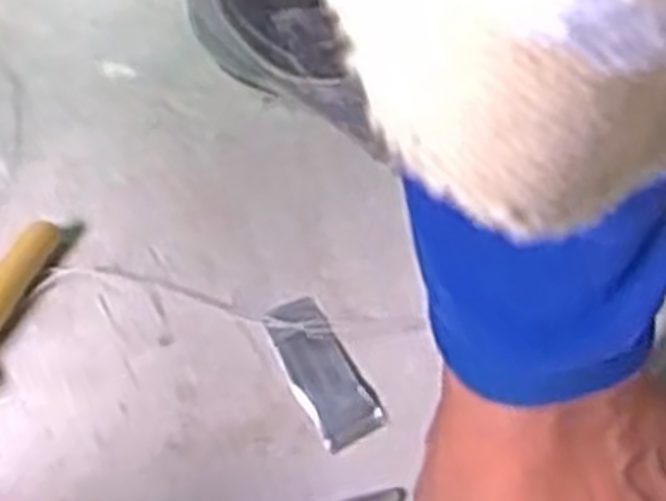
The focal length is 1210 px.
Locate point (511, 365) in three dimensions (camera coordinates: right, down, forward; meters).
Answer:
(0.047, 0.030, 0.320)

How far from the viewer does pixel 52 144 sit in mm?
609

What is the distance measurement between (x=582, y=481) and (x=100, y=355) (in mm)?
255

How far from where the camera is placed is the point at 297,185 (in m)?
0.592

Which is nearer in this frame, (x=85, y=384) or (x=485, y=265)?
(x=485, y=265)

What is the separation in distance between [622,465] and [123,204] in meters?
0.304

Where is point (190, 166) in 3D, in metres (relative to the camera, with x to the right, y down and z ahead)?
(-0.071, -0.042, 0.610)

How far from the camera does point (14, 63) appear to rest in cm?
64.4

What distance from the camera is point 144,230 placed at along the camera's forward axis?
0.588 meters

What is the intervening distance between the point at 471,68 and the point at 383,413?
46.8cm

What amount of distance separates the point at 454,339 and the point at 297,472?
0.210 meters

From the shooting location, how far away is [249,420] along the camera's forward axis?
1.744ft

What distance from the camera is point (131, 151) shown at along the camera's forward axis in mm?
611

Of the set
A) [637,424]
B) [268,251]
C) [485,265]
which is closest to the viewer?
[485,265]

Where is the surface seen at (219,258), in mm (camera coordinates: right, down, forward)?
(-53, 3, 579)

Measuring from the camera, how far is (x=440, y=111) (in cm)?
7.0

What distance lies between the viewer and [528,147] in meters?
0.067

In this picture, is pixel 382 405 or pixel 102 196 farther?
pixel 102 196

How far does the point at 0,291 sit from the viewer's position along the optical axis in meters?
0.560

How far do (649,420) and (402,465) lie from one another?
162 millimetres

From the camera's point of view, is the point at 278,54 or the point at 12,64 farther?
the point at 12,64

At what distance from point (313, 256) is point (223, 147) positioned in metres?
0.082

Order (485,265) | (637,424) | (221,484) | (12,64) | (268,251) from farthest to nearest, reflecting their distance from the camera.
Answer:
(12,64) → (268,251) → (221,484) → (637,424) → (485,265)
